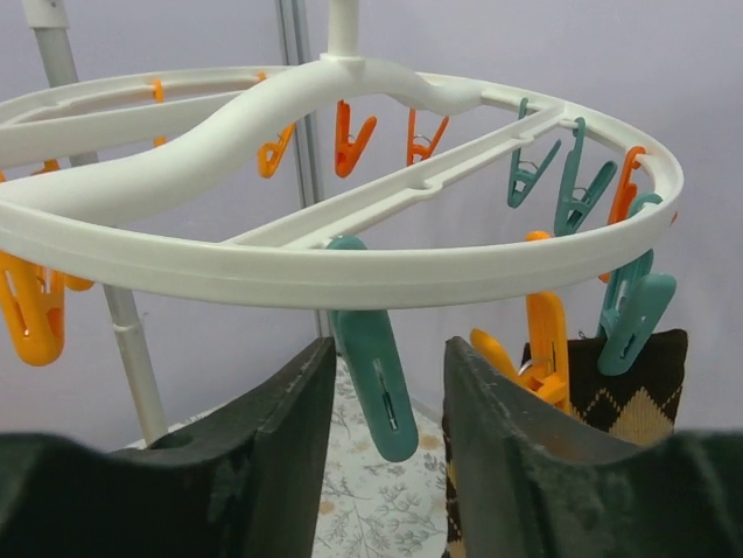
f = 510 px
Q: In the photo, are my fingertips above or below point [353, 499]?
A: In the photo, the fingertips are above point [353, 499].
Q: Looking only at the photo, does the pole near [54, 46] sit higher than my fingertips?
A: Yes.
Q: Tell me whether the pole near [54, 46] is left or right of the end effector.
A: Measured against the claw, the pole near [54, 46] lies left.
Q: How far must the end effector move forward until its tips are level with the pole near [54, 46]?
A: The forward offset of the pole near [54, 46] from the gripper's fingertips along the approach axis is 28.3cm.
